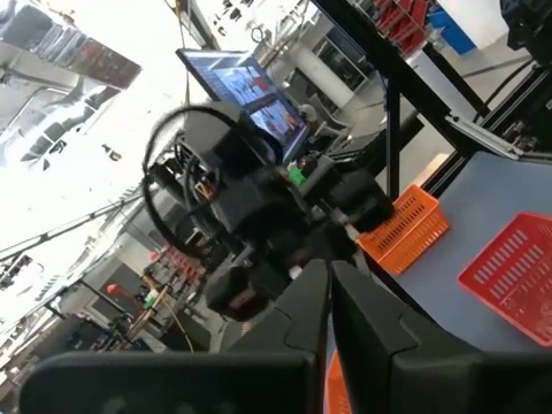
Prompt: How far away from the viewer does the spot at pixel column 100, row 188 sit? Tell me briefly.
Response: Approximately 4.22 m.

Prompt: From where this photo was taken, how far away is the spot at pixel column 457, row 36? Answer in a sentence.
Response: It's 3.49 m away.

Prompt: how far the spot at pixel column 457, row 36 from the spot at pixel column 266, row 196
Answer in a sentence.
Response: I get 3.99 m.

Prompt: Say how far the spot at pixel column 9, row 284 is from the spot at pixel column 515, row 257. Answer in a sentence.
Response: I'd say 4.44 m.

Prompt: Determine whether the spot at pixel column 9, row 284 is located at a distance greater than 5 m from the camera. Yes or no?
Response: no

